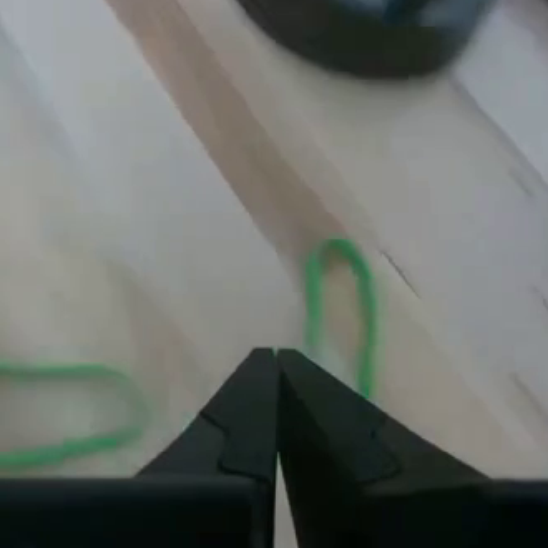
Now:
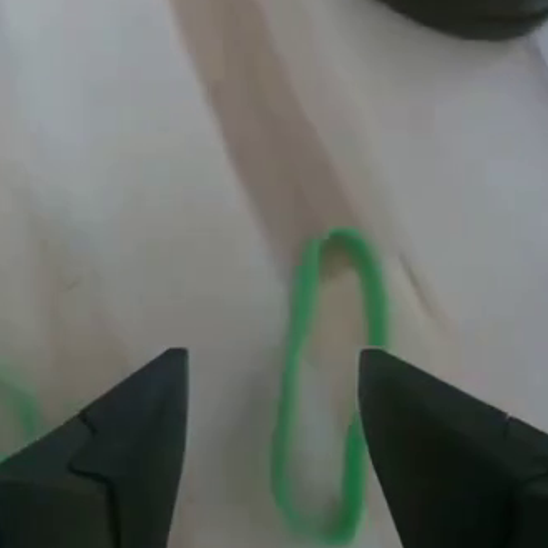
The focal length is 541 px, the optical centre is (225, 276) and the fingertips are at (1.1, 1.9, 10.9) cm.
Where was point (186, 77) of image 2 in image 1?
[190, 142]
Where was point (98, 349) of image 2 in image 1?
[175, 348]
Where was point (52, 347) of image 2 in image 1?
[143, 352]
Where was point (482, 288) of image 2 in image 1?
[452, 266]
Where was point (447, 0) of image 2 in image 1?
[374, 60]
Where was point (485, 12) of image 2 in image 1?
[404, 66]
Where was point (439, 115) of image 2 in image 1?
[389, 145]
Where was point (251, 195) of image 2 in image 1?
[258, 222]
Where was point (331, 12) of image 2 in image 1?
[289, 80]
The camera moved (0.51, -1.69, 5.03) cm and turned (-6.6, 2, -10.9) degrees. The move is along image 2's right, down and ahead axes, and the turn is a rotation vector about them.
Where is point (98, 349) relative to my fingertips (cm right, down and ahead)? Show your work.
Same point in image 1: (175, 348)
Lens distortion: small
Corrected for the turn = (175, 348) rotated by (6.6, -2, 10.9) degrees = (150, 273)
Shift in y = 273 - 349 = -76 px
Pixels from centre = 273 - 276 = -3 px
Depth = (focal length * move down - pixels from centre * move ahead) / shift = (541 * (-1.69) - (-3) * 5.03) / (-76) = (-914.29 - (-15.09)) / (-76) = -899.2 / (-76) = 11.8 cm
Right of the camera = (x - centre x) * depth / focal length = (98 - 225) * 11.8 / 541 = -2.8 cm
Down from the camera = (y - centre y) * depth / focal length = (349 - 276) * 11.8 / 541 = 1.6 cm
From the fingertips = (right, down, depth) - fingertips = (-2.8, 1.6, 11.8) - (1.1, 1.9, 10.9) = (-3.9, -0.3, 0.9) cm
Is that point where the fingertips would close? maybe
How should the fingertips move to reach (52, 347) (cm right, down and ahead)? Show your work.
Same point in image 1: (143, 352)
Lens distortion: small
Corrected for the turn = (143, 352) rotated by (6.6, -2, 10.9) degrees = (117, 271)
Shift in y = 271 - 347 = -76 px
Pixels from centre = 271 - 276 = -5 px
Depth = (focal length * move down - pixels from centre * move ahead) / shift = (541 * (-1.69) - (-5) * 5.03) / (-76) = (-914.29 - (-25.15)) / (-76) = -889.14 / (-76) = 11.7 cm
Right of the camera = (x - centre x) * depth / focal length = (52 - 225) * 11.7 / 541 = -3.7 cm
Down from the camera = (y - centre y) * depth / focal length = (347 - 276) * 11.7 / 541 = 1.5 cm
From the fingertips = (right, down, depth) - fingertips = (-3.7, 1.5, 11.7) - (1.1, 1.9, 10.9) = (-4.8, -0.4, 0.8) cm
Is that point where the fingertips would close? maybe
